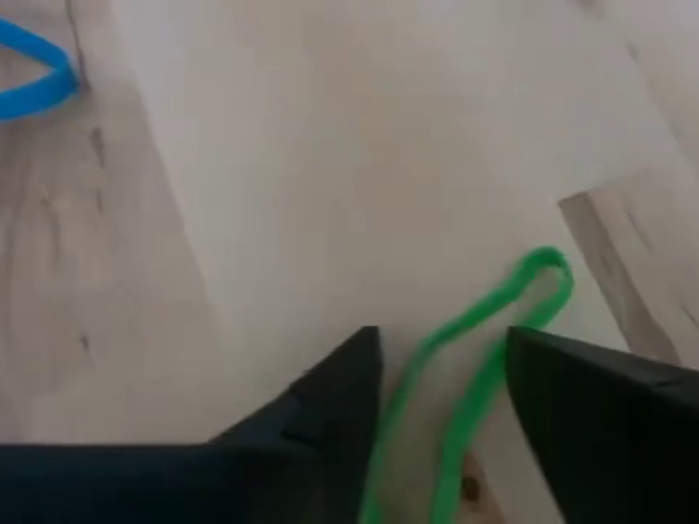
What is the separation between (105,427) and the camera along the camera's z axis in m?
0.105

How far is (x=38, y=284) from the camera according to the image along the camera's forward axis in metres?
0.112

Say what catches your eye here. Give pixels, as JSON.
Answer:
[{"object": "green rubber band", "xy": [471, 363]}]

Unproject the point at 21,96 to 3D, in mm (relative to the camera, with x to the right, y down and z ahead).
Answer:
(-76, -39, 119)

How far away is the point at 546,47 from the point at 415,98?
43mm

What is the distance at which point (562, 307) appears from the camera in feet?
0.366

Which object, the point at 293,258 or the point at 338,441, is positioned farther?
the point at 293,258

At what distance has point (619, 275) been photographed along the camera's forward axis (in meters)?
0.114

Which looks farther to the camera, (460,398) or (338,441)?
(460,398)

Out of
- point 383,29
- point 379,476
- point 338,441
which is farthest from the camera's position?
point 383,29

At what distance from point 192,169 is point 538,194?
8.7cm

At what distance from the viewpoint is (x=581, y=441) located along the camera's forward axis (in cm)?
6.9

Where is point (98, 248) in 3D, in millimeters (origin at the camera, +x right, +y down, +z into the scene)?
(-57, -3, 114)

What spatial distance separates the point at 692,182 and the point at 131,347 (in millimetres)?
148

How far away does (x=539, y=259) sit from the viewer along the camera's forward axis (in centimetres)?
11.5

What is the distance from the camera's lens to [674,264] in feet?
0.376

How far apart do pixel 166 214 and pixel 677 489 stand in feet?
0.362

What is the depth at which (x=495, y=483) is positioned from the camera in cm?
10.2
